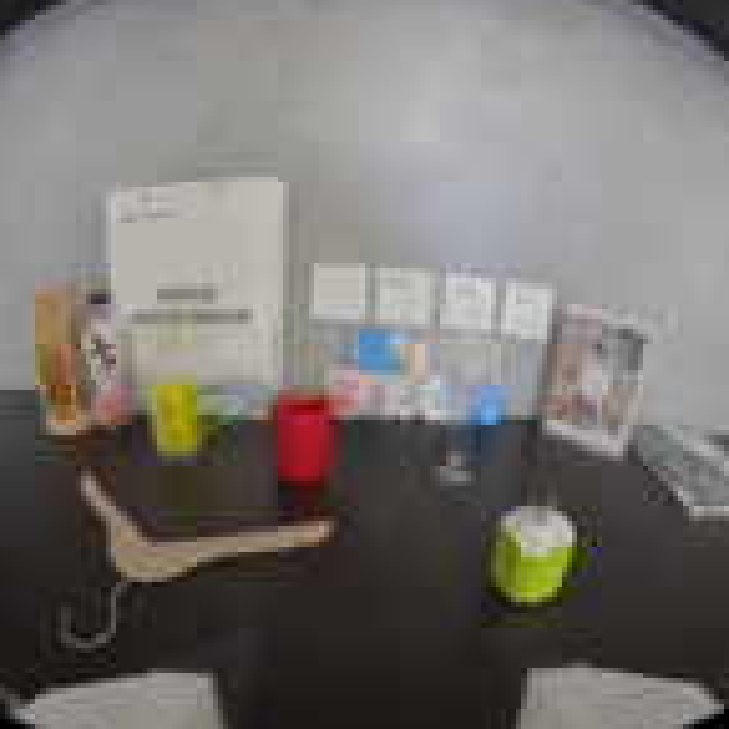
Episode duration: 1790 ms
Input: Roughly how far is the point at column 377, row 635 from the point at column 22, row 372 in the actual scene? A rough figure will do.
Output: 34 in
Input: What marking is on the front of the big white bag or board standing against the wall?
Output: It has dark printed lettering and a small blue logo near the top left.
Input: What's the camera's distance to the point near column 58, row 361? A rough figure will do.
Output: 21 in
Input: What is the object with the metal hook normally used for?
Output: Hanging up clothes
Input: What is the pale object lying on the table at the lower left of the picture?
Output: It is a clothes hanger.
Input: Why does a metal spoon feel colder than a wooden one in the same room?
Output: Metal conducts heat away from your hand faster than wood does.
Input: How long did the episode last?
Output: The episode lasted 1790 ms.
